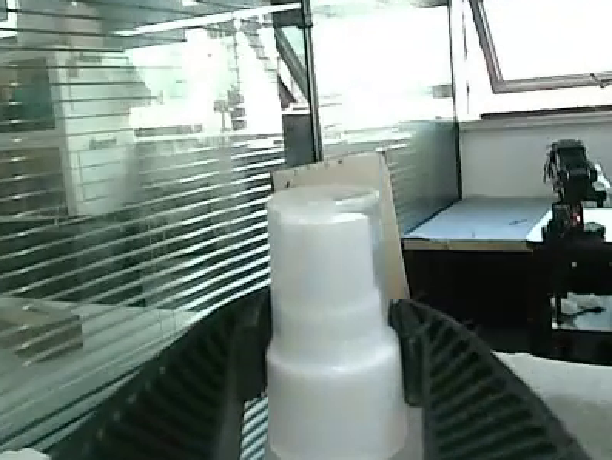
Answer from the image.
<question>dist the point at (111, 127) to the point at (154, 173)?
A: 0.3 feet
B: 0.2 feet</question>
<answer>A: 0.3 feet</answer>
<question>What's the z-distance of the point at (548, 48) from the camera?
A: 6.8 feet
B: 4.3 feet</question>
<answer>A: 6.8 feet</answer>
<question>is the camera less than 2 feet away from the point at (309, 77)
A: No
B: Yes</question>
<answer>A: No</answer>
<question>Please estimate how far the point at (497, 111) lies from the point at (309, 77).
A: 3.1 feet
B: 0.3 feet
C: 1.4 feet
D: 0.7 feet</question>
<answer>A: 3.1 feet</answer>
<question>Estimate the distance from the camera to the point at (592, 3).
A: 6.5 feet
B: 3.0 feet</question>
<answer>A: 6.5 feet</answer>
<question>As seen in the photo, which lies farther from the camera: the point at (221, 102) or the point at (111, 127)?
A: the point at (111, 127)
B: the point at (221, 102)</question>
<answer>B: the point at (221, 102)</answer>
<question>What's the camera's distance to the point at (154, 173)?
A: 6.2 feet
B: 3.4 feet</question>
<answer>B: 3.4 feet</answer>
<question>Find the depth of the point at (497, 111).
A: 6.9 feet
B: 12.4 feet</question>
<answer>A: 6.9 feet</answer>
